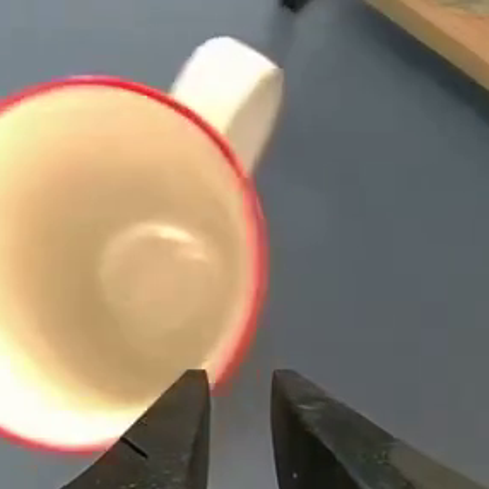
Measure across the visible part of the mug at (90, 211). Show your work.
Actual size ≈ 9.1 cm
Opposite edges: (69, 450), (102, 77)
Apparent size = √((102 − 69)² + (450 − 77)²) = 374 px
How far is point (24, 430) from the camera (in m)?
0.14
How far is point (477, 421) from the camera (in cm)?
21.9
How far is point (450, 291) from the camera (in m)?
0.22
